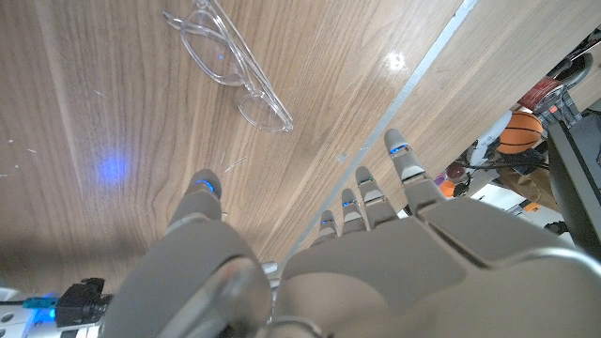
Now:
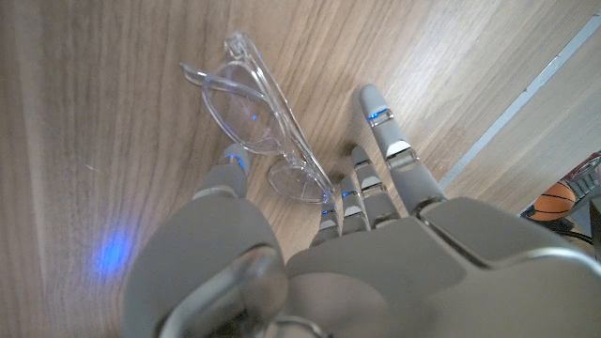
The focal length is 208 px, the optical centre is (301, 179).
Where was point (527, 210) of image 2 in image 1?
[492, 143]
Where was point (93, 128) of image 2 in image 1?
[94, 59]
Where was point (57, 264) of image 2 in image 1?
[87, 174]
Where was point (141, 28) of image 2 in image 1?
out of view
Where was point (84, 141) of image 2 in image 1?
[90, 70]
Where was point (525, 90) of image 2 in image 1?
[454, 15]
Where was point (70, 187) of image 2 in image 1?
[86, 109]
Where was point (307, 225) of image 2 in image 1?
[276, 146]
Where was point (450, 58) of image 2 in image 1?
out of view
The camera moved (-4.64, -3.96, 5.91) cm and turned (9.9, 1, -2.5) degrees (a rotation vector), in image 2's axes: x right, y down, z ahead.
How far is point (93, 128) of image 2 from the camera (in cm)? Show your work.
In image 1: (94, 59)
Lens distortion: small, but non-square pixels can throw off triangulation
Depth ≈ 12.5 cm
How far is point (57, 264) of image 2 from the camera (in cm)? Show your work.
In image 1: (87, 174)
Lens distortion: small, but non-square pixels can throw off triangulation
Depth ≈ 17.3 cm
